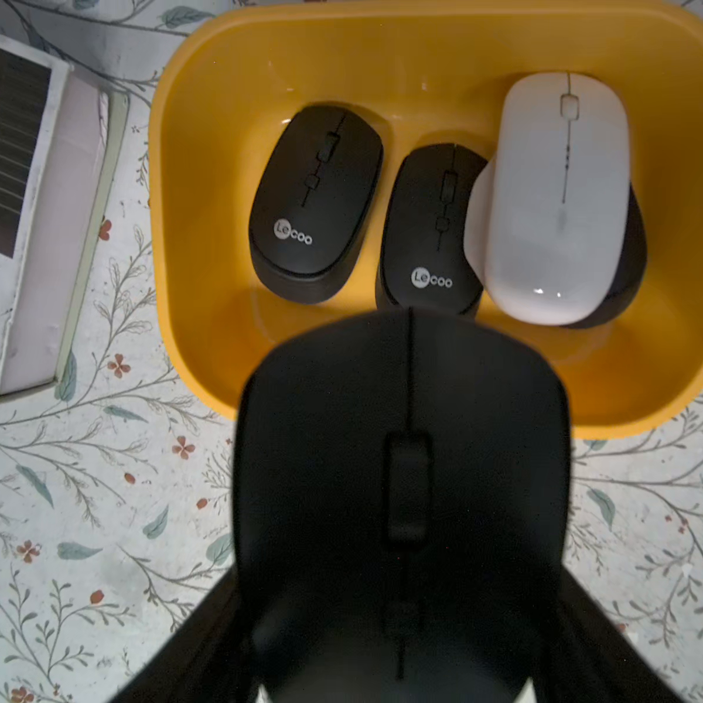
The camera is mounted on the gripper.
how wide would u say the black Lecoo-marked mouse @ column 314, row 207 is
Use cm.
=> 5.8
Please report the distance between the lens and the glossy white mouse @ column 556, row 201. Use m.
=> 0.168
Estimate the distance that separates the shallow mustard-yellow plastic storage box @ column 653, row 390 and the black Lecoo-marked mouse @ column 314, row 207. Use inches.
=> 7.3
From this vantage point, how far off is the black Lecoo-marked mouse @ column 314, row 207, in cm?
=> 19.9
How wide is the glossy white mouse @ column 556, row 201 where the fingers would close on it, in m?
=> 0.058
